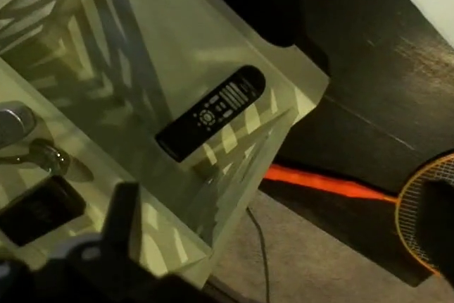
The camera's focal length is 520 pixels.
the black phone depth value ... 574 millimetres.
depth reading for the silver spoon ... 530 millimetres.
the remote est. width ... 54 millimetres.
